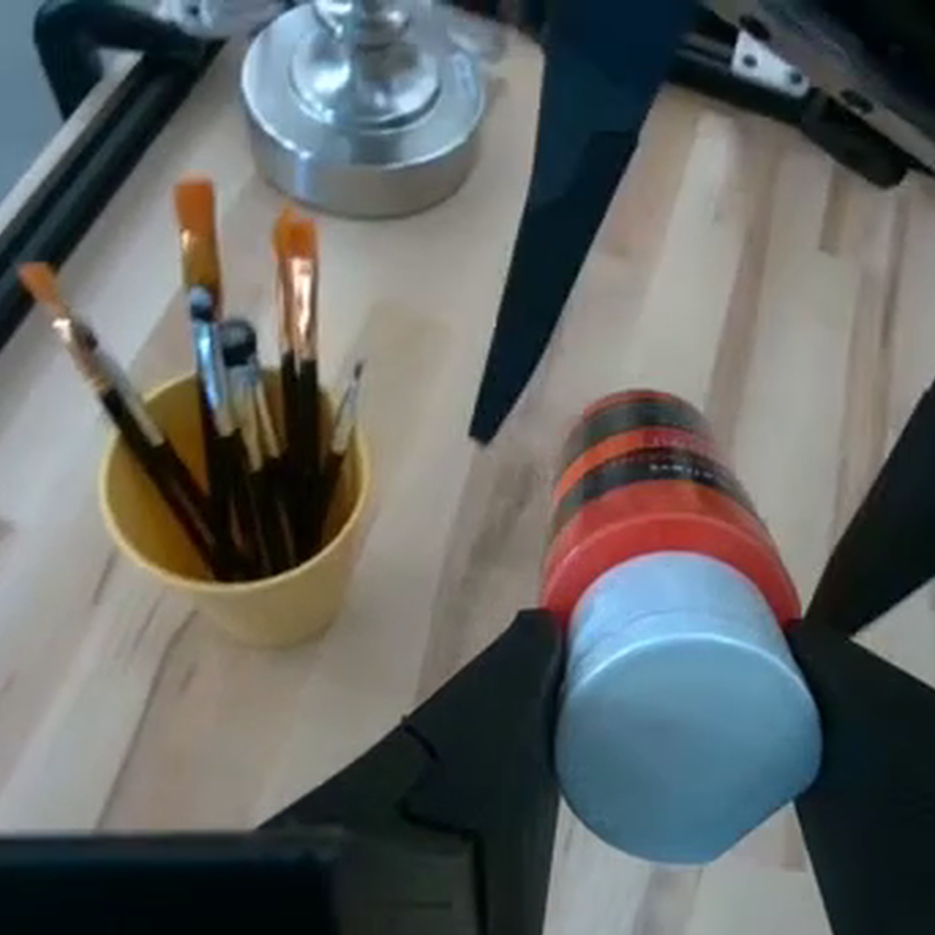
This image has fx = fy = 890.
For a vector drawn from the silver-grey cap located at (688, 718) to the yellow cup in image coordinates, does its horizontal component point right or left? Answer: left
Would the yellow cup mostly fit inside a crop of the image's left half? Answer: yes
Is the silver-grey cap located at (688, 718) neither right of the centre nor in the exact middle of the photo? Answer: no
